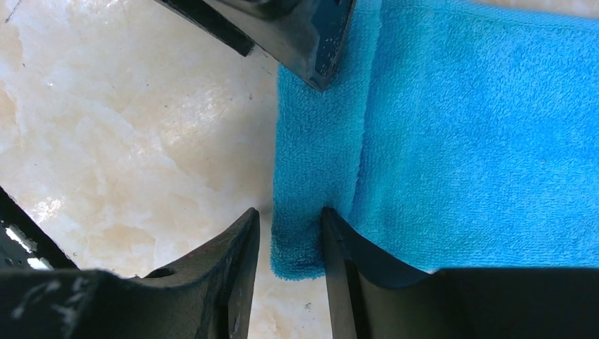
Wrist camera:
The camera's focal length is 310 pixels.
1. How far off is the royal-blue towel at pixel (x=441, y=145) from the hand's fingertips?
0.077 m
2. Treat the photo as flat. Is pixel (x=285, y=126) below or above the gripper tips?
above
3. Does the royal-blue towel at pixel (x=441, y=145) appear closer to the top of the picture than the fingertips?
yes
